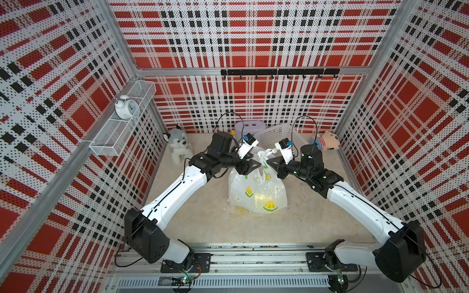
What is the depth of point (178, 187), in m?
0.48
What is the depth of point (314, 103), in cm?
110.8
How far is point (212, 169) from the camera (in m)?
0.54
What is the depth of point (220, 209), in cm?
90.3
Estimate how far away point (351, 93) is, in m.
1.04
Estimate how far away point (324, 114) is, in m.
1.17
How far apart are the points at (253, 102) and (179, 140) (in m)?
0.49
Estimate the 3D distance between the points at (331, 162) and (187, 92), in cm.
95.5
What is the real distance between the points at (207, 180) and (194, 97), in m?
0.68
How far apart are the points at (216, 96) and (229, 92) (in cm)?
8.3
